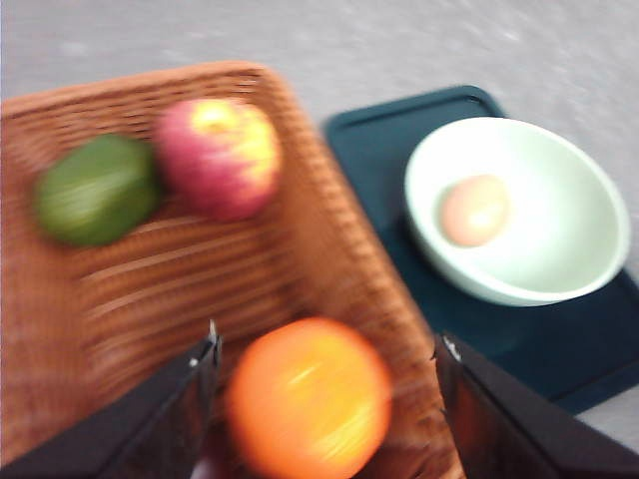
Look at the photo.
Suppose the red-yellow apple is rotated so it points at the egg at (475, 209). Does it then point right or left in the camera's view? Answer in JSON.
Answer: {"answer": "right"}
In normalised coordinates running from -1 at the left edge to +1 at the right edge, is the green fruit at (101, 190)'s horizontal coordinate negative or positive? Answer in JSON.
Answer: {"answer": "negative"}
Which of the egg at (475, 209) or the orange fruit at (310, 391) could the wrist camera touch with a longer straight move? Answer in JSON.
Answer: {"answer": "the egg"}
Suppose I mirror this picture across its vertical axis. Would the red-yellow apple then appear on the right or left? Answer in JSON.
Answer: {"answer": "right"}
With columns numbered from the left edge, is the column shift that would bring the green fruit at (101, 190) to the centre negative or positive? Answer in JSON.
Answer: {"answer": "positive"}
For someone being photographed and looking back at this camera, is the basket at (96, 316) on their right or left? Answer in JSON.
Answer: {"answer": "right"}
